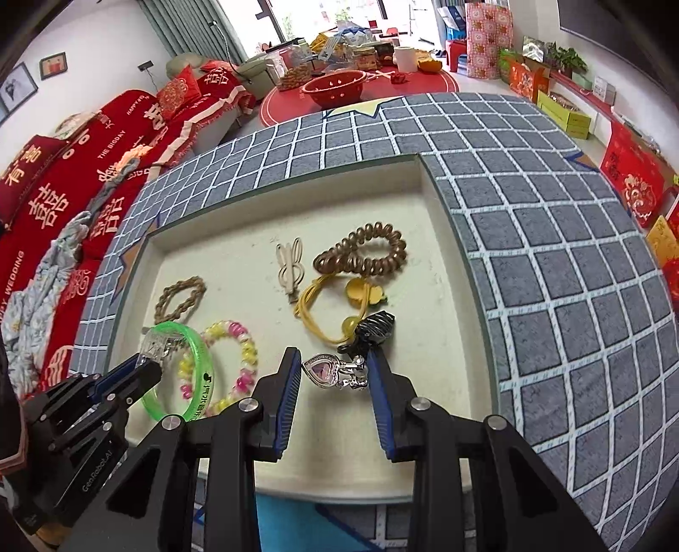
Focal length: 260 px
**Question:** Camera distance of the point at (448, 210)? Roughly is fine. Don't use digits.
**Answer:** one hundred thirty-nine millimetres

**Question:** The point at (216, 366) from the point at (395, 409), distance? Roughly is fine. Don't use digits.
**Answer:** one hundred thirty-eight millimetres

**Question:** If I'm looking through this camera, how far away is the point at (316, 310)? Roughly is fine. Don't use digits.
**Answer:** one hundred sixty-eight millimetres

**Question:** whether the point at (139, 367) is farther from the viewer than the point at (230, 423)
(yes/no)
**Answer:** yes

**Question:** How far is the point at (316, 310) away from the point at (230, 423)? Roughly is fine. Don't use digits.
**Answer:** one hundred seven millimetres

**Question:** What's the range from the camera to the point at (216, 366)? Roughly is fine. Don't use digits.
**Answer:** one hundred sixty-seven millimetres

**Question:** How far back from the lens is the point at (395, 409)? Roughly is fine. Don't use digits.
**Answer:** seventy-six millimetres

